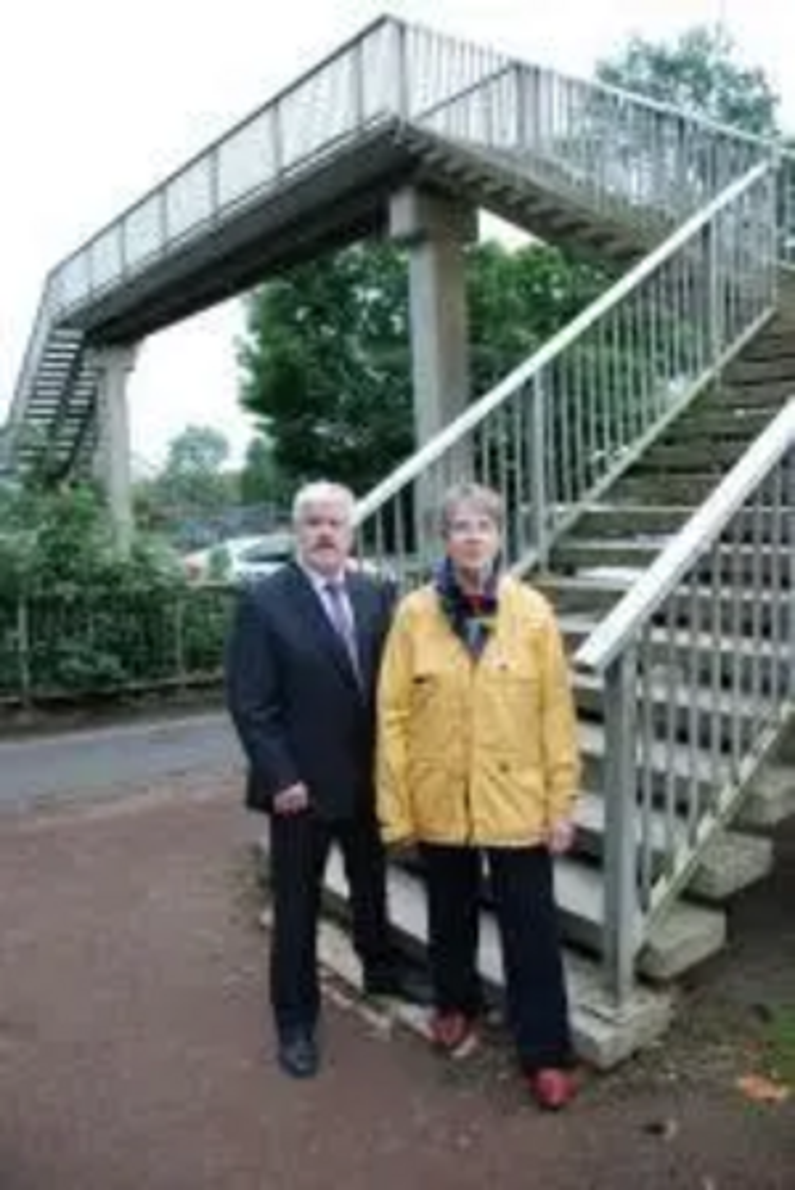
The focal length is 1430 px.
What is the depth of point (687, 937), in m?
4.422
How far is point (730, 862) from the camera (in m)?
4.570
